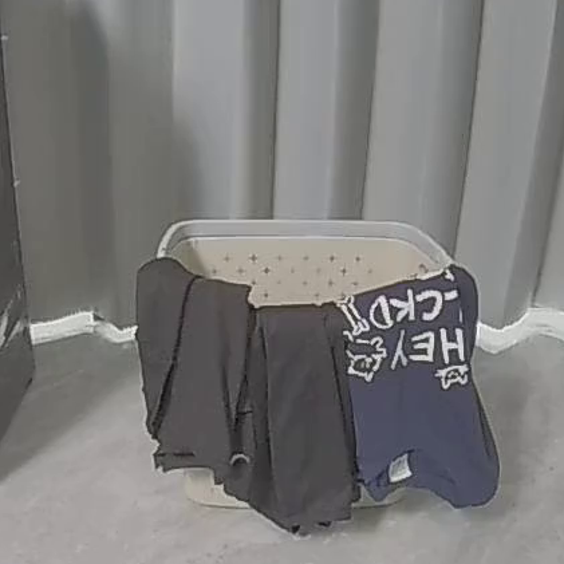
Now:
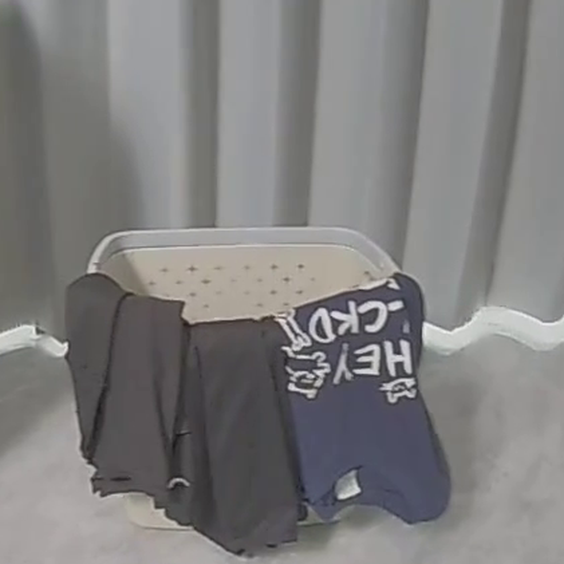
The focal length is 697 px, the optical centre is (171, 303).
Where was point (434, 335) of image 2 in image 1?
[484, 332]
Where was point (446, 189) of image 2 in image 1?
[499, 189]
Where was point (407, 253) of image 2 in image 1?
[460, 250]
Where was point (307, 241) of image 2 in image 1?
[364, 235]
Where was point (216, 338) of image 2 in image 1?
[279, 321]
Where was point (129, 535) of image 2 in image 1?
[187, 511]
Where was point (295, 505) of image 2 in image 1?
[349, 485]
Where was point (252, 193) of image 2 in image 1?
[310, 188]
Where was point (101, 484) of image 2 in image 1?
[164, 459]
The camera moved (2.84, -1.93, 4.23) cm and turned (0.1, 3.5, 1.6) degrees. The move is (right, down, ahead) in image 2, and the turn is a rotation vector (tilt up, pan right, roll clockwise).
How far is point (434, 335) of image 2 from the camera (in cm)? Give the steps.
In image 1: (484, 332)
Lens distortion: too large to triangulate
Depth by eye ~ 140.5 cm
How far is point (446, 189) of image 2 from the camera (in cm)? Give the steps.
In image 1: (499, 189)
Lens distortion: too large to triangulate
Depth by eye ~ 130.8 cm
